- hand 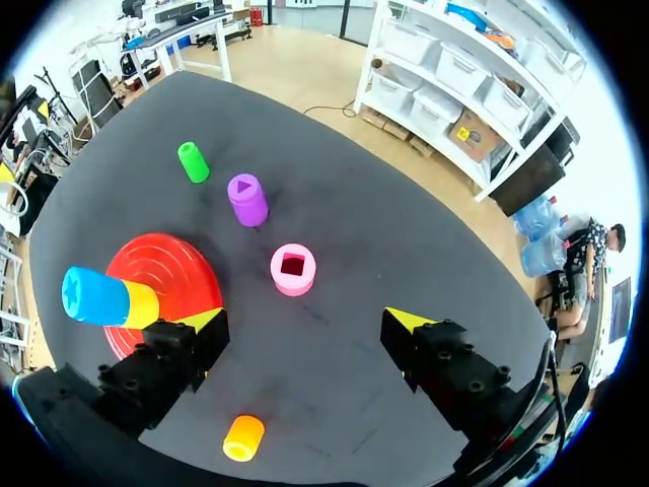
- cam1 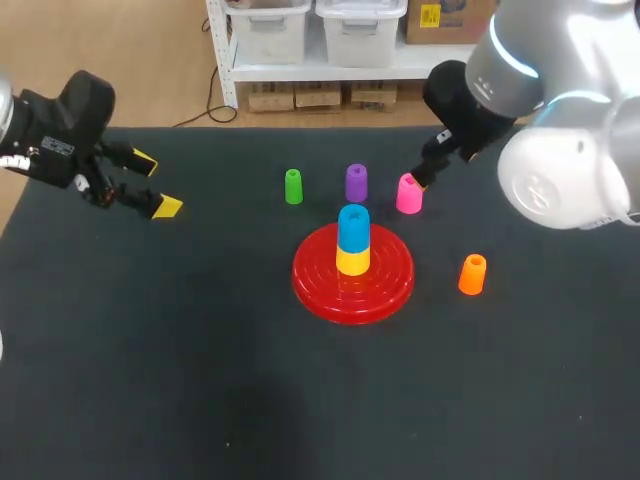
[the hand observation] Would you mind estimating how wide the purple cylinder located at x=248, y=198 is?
1.3 inches

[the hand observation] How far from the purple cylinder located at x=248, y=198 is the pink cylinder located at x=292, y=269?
2.9 inches

